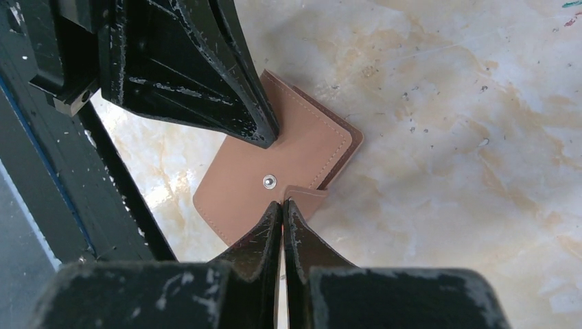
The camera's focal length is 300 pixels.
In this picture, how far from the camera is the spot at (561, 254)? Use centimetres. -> 16.7 cm
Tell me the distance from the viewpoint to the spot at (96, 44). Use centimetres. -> 13.1 cm
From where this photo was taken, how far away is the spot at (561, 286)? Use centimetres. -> 17.0 cm
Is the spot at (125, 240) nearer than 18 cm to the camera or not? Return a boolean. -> false
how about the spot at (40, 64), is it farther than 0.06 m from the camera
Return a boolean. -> true
